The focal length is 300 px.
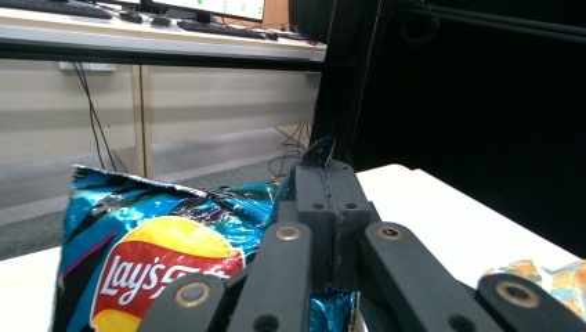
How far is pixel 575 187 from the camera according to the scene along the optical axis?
1.05m

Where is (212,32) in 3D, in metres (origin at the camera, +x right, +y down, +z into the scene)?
(-0.385, -0.635, 1.418)

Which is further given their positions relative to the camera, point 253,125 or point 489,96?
point 253,125

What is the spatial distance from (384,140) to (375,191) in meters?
1.15

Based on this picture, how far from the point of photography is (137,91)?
4.023 ft

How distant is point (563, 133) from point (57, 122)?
5.911ft

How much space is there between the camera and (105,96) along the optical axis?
1142 millimetres

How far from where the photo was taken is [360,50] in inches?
55.13

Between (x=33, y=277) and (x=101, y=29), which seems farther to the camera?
(x=101, y=29)

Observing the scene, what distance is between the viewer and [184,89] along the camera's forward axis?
1.37 meters

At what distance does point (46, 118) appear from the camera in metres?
1.04

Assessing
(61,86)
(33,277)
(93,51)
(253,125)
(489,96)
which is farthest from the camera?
(253,125)

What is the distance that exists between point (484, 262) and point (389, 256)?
46.1 cm

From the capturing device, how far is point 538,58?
1.07m

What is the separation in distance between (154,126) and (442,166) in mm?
1350

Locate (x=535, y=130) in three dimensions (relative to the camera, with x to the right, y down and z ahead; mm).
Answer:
(903, -133, 1109)

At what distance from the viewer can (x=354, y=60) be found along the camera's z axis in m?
1.42
